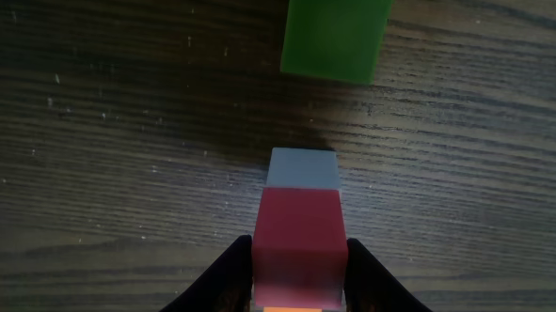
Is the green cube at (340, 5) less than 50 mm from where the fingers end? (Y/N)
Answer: N
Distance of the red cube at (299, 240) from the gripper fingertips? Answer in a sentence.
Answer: It's 18 mm.
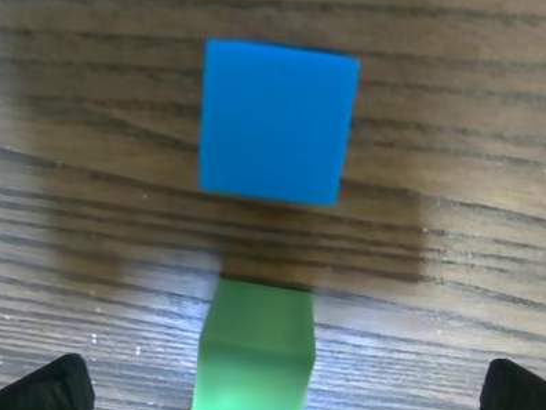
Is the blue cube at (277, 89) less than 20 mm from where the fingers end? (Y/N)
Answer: N
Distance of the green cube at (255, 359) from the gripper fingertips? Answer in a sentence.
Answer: It's 8 mm.
